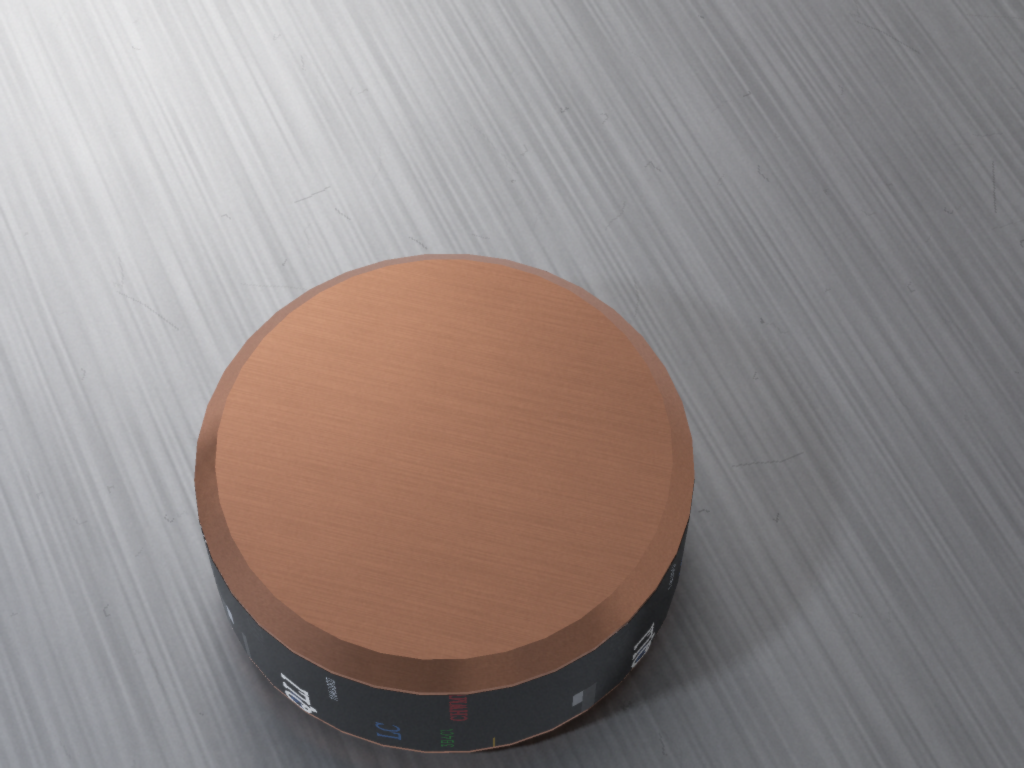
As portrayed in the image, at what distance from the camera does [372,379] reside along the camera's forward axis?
0.348 meters

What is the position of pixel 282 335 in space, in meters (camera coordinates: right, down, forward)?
(-0.040, -0.008, 0.353)

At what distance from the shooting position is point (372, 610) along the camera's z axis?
12.84 inches

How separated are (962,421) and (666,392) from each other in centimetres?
7.0

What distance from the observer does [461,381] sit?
0.348 metres

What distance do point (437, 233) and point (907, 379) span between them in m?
0.097

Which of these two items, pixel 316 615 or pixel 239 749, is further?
pixel 239 749

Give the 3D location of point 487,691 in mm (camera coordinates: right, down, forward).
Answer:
(-4, 49, 324)

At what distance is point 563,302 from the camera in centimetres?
35.7

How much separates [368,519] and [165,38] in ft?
0.479

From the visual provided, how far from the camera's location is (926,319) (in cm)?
39.7

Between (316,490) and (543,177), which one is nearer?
(316,490)

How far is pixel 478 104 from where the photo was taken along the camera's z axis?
42.4cm

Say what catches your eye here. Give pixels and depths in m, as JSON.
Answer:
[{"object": "can", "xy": [445, 500], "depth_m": 0.336}]

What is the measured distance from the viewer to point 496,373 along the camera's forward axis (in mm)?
349

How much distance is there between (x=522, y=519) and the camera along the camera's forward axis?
335mm

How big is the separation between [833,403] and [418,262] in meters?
0.086

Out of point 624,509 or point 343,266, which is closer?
point 624,509
